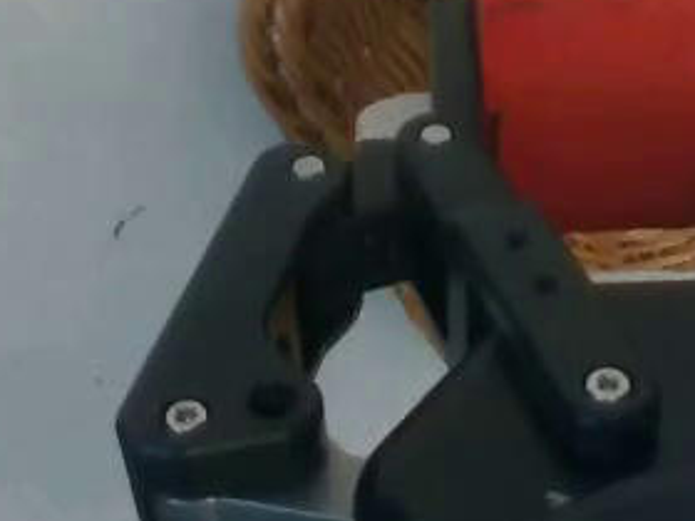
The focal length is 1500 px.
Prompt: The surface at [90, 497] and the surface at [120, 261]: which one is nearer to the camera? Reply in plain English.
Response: Going with the surface at [120, 261].

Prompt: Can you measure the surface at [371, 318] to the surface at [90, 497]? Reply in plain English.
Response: Close to 13.2 centimetres.

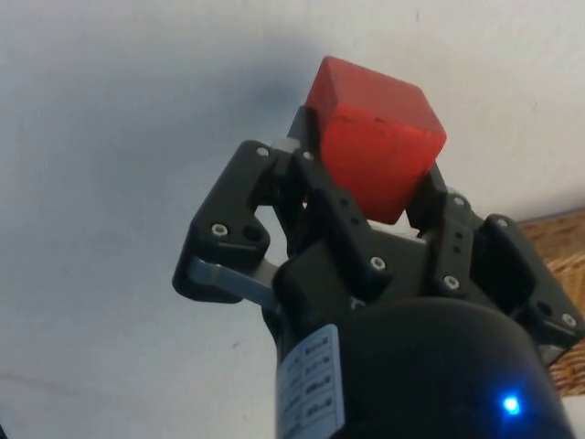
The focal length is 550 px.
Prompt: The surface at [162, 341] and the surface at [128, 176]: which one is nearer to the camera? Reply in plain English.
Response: Going with the surface at [128, 176].

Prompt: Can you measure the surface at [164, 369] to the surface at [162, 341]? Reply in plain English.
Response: Close to 4.2 centimetres.

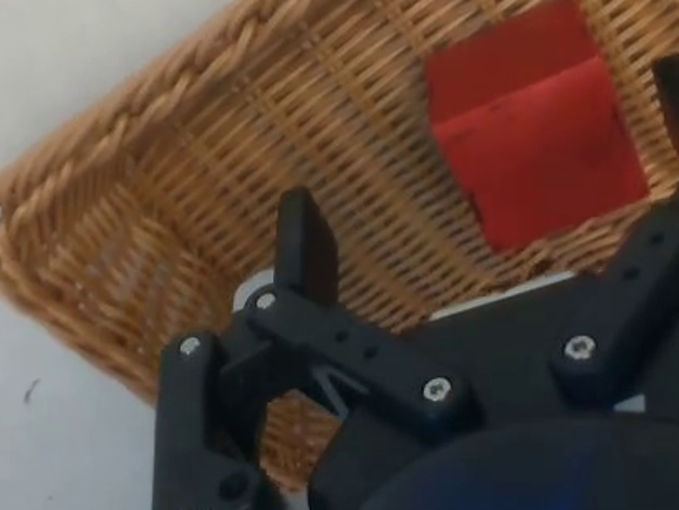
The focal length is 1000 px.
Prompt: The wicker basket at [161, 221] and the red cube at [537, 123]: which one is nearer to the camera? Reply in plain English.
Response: Going with the red cube.

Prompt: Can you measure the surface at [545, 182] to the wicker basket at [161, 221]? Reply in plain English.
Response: Close to 14.3 centimetres.

